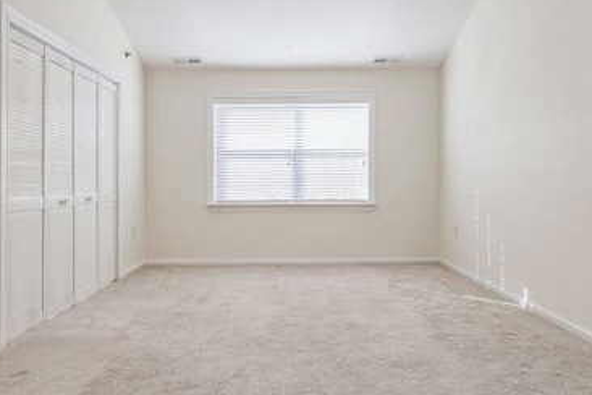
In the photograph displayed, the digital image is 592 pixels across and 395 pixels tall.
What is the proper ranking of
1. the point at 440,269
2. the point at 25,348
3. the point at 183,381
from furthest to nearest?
1. the point at 440,269
2. the point at 25,348
3. the point at 183,381

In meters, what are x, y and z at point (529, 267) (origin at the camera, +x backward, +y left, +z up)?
(-3.97, -1.58, -0.47)

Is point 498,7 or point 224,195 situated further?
point 224,195

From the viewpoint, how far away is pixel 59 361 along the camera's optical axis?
2825 millimetres

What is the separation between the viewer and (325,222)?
20.8 feet

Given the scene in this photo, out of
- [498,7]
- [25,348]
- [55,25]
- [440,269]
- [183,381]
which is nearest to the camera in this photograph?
[183,381]

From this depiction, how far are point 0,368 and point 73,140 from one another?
193cm

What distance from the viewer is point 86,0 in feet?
14.3

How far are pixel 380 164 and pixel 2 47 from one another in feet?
13.7

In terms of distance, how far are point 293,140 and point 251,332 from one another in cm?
339

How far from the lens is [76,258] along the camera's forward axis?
428 centimetres

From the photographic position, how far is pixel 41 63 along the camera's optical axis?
3.62 metres

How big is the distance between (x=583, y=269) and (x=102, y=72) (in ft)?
12.6

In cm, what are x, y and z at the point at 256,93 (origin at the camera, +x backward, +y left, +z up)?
(-634, 44, 116)

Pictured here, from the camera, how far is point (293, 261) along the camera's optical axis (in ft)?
20.7

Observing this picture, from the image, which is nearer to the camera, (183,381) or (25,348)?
(183,381)

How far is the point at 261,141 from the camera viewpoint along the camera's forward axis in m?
6.41

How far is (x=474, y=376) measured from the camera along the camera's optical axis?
258cm

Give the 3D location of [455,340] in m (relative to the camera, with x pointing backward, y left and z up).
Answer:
(-3.18, -0.86, -0.77)

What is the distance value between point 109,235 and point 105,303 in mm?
960

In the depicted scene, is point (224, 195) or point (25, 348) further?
point (224, 195)

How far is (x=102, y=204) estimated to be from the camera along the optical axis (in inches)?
192

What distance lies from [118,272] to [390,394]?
11.6ft
